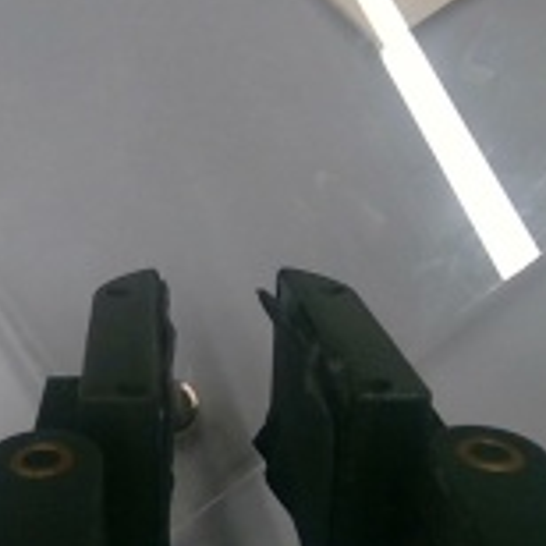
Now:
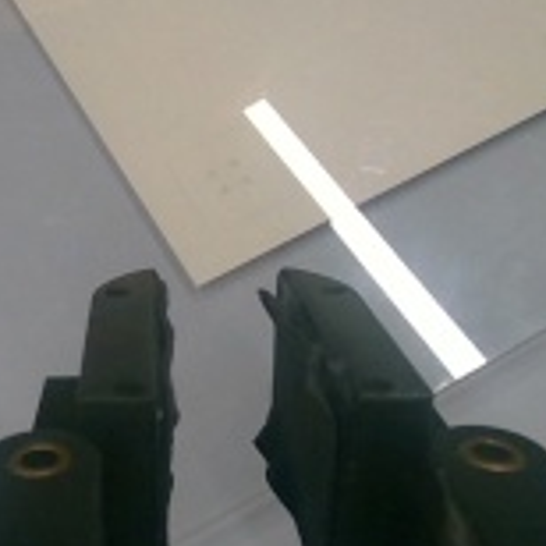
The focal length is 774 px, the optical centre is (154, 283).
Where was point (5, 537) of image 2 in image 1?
on the gripper
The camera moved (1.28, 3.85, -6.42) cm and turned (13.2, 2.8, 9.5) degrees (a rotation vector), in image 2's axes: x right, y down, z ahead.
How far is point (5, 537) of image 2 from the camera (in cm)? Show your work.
Match in image 1: it moves with the camera, so can't triangulate
Depth by eye ≈ 5.8 cm
